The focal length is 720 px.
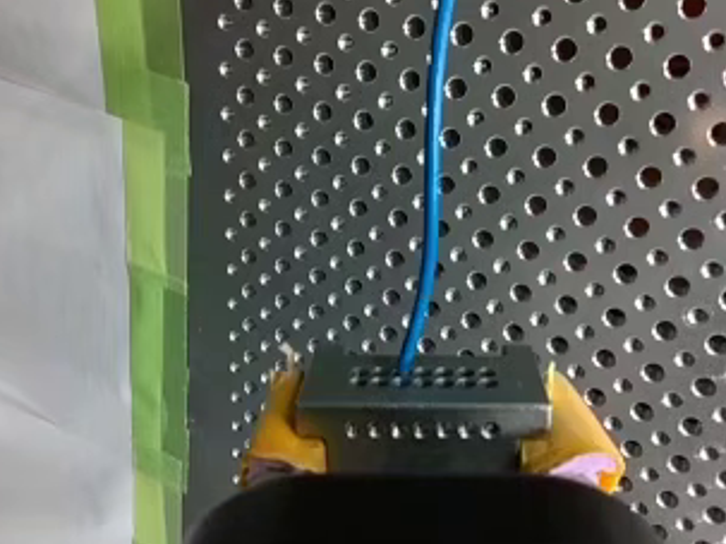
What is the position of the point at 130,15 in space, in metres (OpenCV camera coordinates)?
(-0.107, -0.119, 0.348)

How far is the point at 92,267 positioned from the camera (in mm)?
432

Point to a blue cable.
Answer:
(430, 190)

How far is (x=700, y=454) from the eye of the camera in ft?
0.972

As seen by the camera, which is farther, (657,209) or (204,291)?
(204,291)

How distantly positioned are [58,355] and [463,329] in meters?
0.292

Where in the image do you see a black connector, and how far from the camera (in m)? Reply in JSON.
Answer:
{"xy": [422, 387], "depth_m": 0.117}

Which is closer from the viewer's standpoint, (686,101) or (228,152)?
(686,101)

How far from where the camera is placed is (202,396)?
0.426 m

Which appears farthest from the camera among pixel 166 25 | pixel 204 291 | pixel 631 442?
pixel 204 291

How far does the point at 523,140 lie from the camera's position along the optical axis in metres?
0.283

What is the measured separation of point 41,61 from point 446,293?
0.242 m

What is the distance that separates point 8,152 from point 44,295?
0.303 feet

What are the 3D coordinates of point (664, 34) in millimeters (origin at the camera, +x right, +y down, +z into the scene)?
(104, -82, 247)

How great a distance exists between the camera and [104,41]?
0.362 metres

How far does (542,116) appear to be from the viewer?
27.6 centimetres

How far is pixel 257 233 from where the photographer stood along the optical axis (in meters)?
0.361

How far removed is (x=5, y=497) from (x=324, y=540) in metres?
0.600

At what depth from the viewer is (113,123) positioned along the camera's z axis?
0.379m
